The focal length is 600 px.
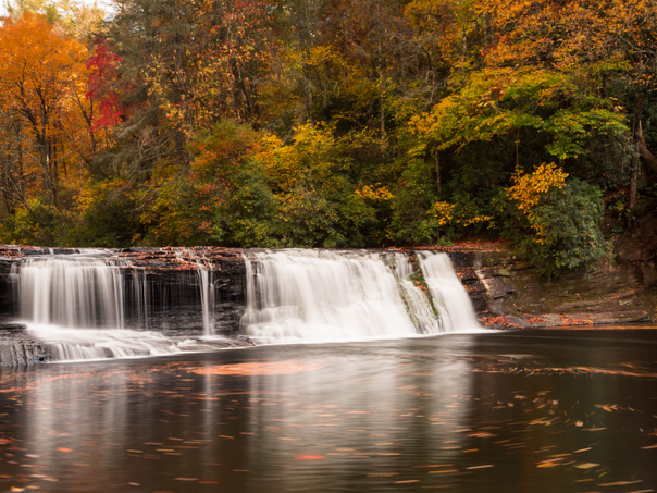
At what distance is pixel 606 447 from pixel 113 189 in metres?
22.1

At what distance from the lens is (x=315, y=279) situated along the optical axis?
53.2ft

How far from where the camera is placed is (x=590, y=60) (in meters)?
18.3

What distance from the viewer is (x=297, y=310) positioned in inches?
616

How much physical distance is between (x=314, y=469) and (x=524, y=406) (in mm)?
2884

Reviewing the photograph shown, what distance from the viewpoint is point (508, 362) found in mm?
9795

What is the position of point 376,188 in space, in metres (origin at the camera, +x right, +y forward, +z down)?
(1.84, 22.73, -2.19)

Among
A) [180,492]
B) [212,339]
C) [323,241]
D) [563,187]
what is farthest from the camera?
[323,241]

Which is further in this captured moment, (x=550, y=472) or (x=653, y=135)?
(x=653, y=135)

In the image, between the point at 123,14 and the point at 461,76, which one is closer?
the point at 461,76

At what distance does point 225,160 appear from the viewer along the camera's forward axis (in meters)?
21.1

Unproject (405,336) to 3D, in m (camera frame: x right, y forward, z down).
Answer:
(2.03, 15.89, 2.40)

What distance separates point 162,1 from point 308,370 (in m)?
19.1

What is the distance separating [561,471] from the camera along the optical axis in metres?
3.88

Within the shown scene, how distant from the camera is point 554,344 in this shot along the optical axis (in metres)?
12.7

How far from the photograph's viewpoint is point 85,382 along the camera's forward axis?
847 cm

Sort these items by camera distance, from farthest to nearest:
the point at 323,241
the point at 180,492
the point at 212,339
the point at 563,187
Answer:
the point at 323,241, the point at 563,187, the point at 212,339, the point at 180,492

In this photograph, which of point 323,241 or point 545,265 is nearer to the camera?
point 545,265

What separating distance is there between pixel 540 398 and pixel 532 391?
52 centimetres

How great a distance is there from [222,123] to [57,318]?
10.3 metres

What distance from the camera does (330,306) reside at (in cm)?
1606

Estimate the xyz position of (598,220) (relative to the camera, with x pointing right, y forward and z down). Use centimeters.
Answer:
(817, 1814, -79)

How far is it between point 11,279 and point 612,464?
40.9 feet
